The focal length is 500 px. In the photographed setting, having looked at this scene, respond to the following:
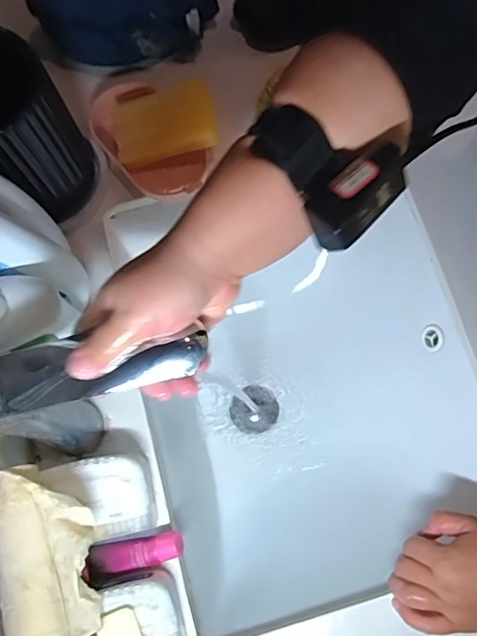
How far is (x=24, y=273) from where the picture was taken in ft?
1.414

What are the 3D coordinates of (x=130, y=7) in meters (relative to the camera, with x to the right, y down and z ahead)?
(-0.106, -0.315, 0.589)

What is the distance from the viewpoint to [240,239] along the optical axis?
326mm

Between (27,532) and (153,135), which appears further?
(153,135)

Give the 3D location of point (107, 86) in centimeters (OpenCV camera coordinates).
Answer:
(-14.3, -25.6, 63.4)

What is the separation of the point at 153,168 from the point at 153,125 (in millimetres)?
43

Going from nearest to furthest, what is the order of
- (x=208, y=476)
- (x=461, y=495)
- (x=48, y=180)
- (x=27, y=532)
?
(x=27, y=532) < (x=461, y=495) < (x=48, y=180) < (x=208, y=476)

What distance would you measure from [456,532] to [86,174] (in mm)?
509

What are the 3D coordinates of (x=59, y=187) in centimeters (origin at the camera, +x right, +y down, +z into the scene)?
(-17.4, -12.5, 54.7)

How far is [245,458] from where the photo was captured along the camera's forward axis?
0.610 metres

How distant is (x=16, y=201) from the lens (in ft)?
1.488

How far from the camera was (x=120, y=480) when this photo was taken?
0.431 meters

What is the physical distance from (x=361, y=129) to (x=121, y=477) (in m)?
0.329

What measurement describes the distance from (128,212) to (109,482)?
0.983 ft

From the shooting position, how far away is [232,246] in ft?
1.069

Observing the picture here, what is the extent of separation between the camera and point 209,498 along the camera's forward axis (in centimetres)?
58.2

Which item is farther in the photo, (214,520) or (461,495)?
(214,520)

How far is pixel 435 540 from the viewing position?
0.404 metres

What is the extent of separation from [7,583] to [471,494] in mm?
426

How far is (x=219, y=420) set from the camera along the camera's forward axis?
0.630 meters

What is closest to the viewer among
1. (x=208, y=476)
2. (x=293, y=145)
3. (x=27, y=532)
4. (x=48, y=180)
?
(x=293, y=145)

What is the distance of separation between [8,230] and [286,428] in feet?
1.221

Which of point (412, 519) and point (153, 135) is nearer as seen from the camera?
point (412, 519)
